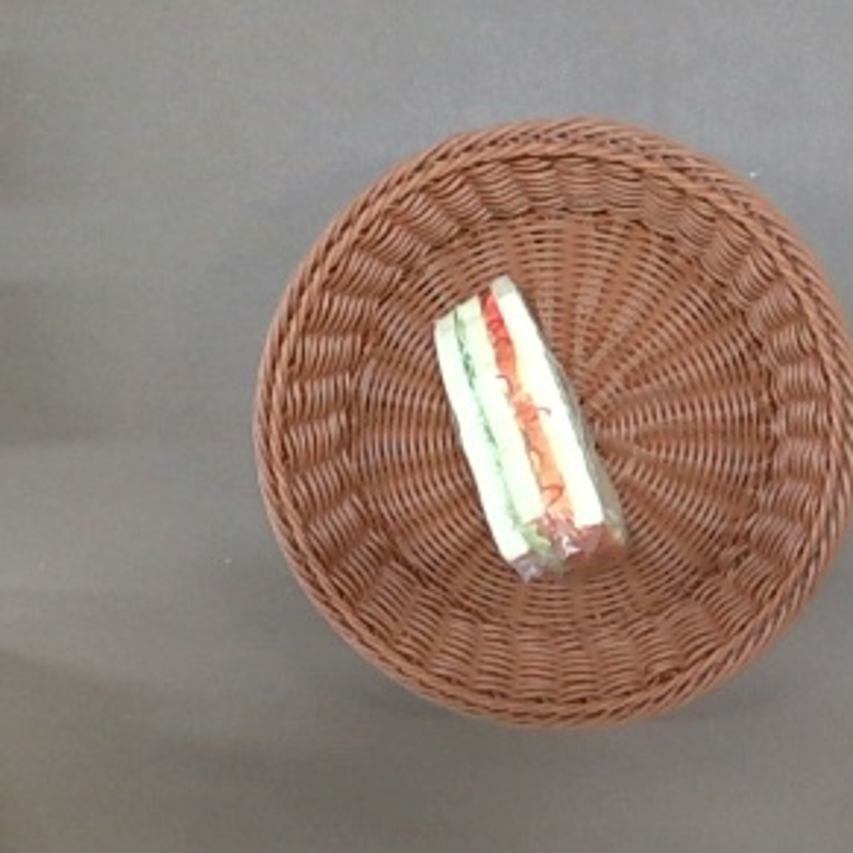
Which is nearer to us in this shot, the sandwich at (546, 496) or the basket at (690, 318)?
sandwich
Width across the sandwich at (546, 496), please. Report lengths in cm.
5.3
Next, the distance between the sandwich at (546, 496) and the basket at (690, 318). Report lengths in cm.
14.7
